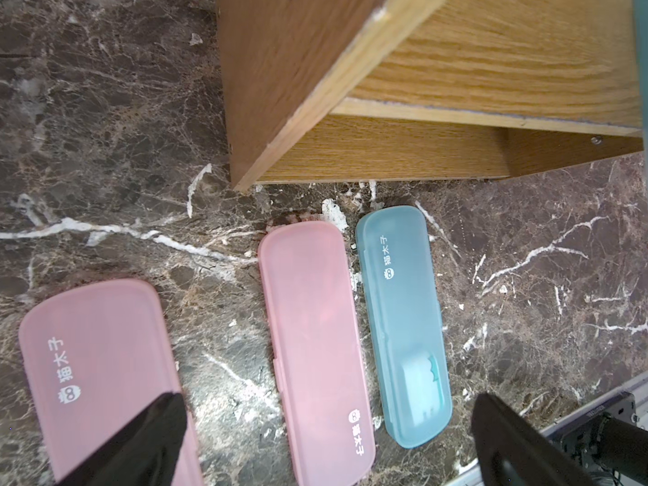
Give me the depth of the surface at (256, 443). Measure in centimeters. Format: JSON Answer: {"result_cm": 25.5}
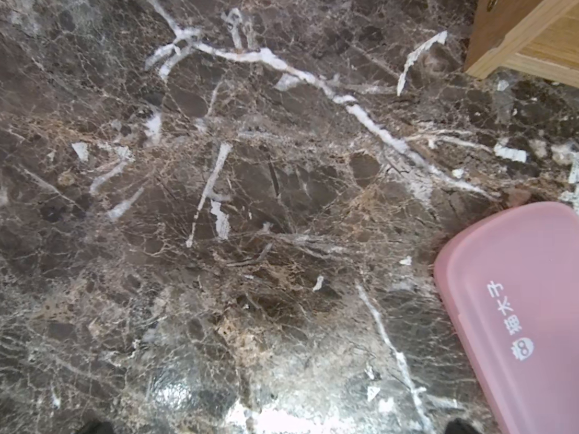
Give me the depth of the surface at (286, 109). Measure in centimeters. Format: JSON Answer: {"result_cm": 19.3}
